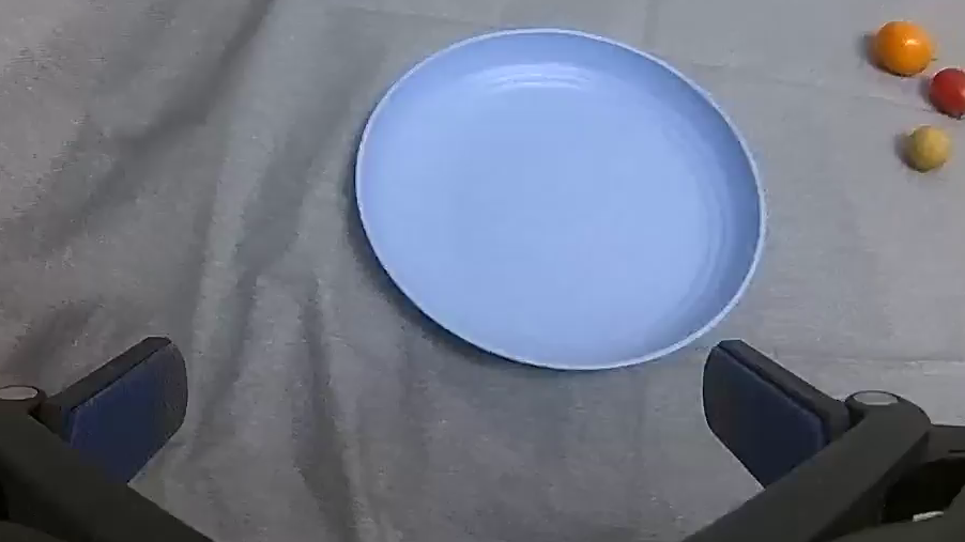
### Could a parallel gripper set to 5 inches close around the blue plate? Reply YES or NO.
NO

